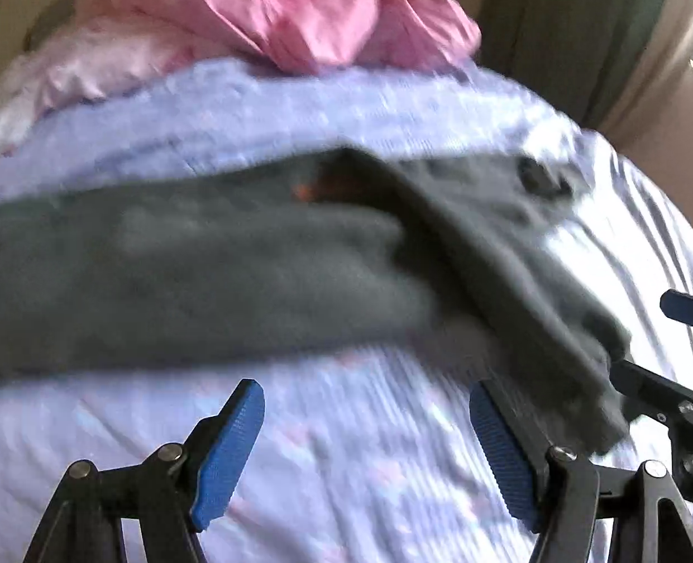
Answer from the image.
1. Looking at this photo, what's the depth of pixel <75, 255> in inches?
8.7 inches
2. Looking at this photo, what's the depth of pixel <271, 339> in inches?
8.3 inches
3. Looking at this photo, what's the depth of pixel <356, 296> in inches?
9.1 inches
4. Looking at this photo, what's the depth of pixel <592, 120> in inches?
44.1 inches
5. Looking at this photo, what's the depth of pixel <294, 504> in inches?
7.0 inches
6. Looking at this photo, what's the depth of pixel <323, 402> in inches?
8.7 inches
